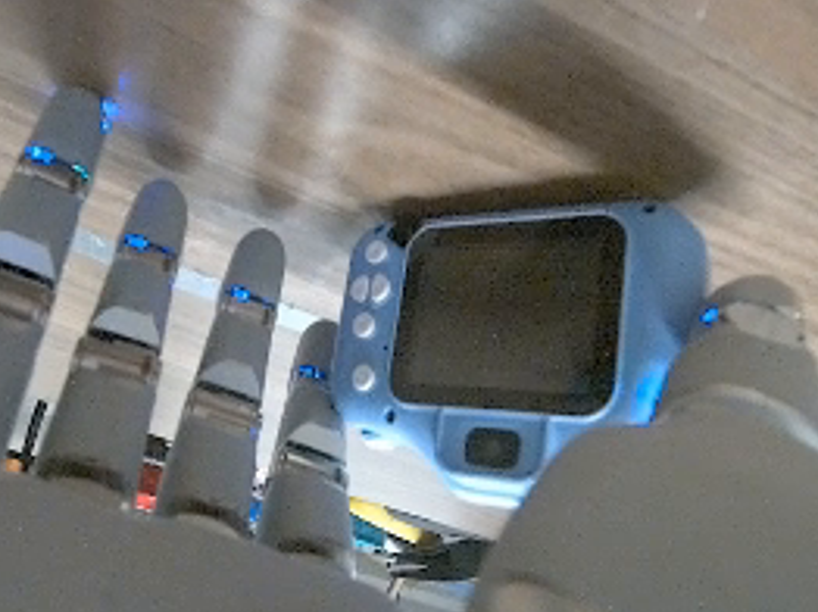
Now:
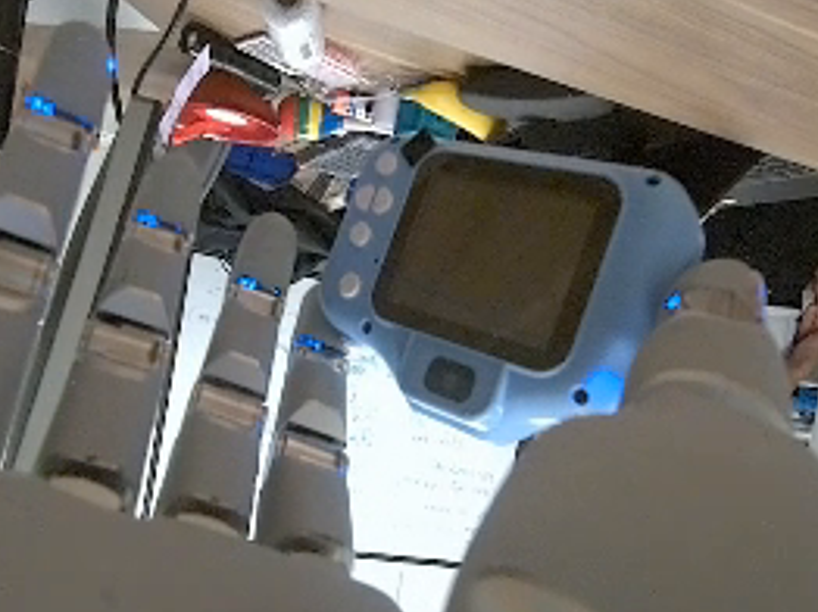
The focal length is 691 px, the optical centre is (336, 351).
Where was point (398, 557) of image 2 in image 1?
out of view
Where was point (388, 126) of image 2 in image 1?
hidden
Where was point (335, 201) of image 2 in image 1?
hidden
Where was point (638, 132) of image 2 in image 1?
hidden
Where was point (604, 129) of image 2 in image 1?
hidden
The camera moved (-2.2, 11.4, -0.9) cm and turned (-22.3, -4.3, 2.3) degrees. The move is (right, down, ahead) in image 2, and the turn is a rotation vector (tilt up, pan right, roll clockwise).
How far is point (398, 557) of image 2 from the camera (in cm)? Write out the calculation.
Same point in image 1: out of view, so can't triangulate
Estimated depth ~ 208.9 cm
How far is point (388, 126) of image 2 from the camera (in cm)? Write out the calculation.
Same point in image 1: hidden, so can't triangulate
Estimated depth ~ 82.8 cm
